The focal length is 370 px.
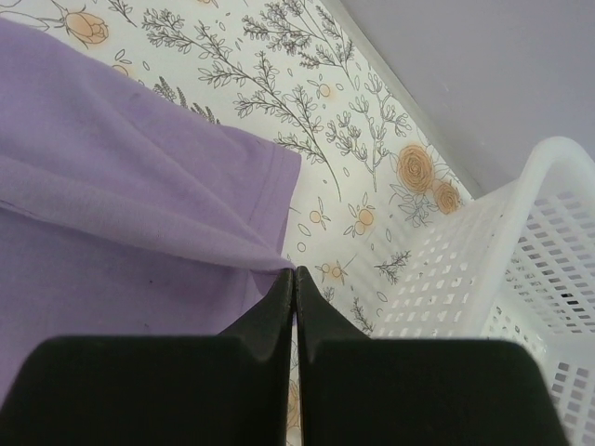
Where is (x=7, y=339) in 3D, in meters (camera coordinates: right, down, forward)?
(-0.124, 0.048, 0.155)

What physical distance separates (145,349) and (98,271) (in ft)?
0.520

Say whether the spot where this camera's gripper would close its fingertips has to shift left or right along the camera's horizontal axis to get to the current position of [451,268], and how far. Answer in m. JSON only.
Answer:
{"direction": "right", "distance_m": 0.087}

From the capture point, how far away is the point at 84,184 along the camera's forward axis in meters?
0.163

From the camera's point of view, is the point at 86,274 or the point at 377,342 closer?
the point at 377,342

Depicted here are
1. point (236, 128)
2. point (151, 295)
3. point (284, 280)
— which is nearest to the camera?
point (284, 280)

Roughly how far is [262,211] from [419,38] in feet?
0.602

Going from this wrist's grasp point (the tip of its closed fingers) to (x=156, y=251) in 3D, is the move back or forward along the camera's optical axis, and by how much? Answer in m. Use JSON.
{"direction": "forward", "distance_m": 0.027}

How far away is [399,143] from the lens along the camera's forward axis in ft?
0.931

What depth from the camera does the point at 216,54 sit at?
219 mm

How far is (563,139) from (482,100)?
99 mm

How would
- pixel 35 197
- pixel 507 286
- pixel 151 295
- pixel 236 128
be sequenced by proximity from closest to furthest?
1. pixel 35 197
2. pixel 151 295
3. pixel 236 128
4. pixel 507 286

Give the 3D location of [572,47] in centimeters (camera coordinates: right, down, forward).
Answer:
(16.9, -11.1, 22.3)

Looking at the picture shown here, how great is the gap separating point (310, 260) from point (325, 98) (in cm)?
11.3

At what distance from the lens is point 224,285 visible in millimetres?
195

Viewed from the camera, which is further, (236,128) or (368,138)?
(368,138)

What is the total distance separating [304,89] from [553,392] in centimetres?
34.4

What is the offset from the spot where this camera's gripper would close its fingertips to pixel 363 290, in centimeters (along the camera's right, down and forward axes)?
(4.7, 2.5, 10.7)

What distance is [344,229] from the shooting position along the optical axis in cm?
25.3

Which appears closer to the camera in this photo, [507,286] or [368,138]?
[368,138]

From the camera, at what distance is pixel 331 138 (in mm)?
254

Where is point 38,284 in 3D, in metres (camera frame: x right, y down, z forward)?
(-0.115, 0.026, 0.160)

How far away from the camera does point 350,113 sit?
26.4 cm

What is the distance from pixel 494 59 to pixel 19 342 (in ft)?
1.063

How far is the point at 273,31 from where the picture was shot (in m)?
0.239

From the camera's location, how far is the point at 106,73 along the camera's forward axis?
0.595 feet

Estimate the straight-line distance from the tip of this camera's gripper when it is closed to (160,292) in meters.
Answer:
0.076
